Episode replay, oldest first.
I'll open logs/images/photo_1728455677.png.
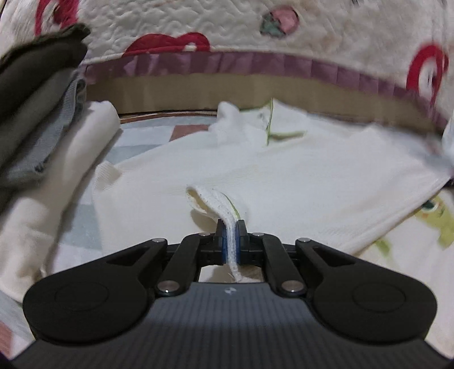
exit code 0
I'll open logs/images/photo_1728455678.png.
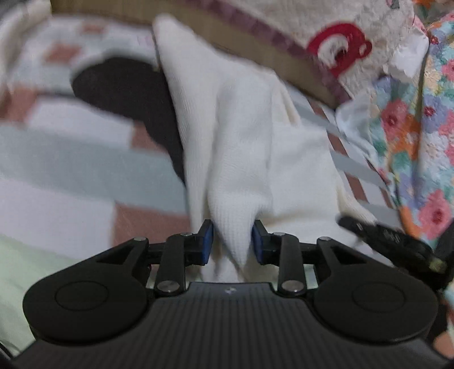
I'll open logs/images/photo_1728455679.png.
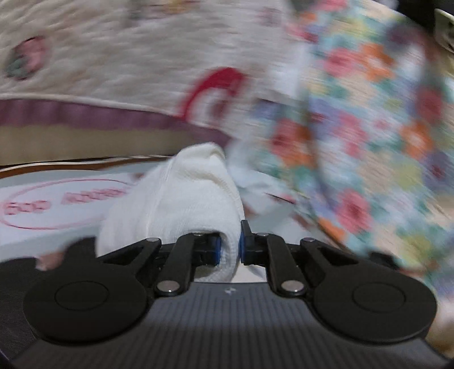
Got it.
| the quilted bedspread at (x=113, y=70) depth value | 30.2 centimetres |
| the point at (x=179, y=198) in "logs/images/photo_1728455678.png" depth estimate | 20.1 centimetres |
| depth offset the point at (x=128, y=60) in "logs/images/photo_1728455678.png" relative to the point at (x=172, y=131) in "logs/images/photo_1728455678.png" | 4.1 centimetres |
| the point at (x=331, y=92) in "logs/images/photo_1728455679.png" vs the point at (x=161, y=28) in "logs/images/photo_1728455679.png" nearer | The point at (x=161, y=28) in "logs/images/photo_1728455679.png" |
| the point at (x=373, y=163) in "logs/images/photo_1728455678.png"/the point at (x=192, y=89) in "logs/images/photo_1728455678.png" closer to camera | The point at (x=192, y=89) in "logs/images/photo_1728455678.png" |
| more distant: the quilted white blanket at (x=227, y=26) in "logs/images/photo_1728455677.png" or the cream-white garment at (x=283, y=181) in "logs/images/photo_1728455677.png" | The quilted white blanket |
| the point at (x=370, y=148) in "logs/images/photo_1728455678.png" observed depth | 61.1 centimetres |
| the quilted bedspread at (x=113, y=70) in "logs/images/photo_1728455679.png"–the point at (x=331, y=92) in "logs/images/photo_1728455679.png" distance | 71.9 centimetres |
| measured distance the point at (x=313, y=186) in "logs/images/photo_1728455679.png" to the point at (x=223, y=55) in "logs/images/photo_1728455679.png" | 54.7 centimetres |
